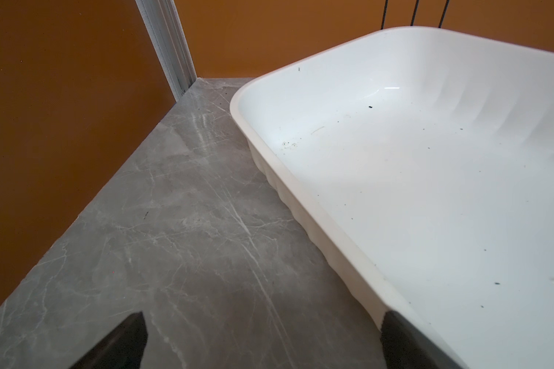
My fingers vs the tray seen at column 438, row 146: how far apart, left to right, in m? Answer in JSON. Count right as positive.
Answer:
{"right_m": 0.173}
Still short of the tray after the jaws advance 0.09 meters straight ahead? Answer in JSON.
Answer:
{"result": true}
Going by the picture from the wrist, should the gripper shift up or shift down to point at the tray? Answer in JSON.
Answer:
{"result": "up"}
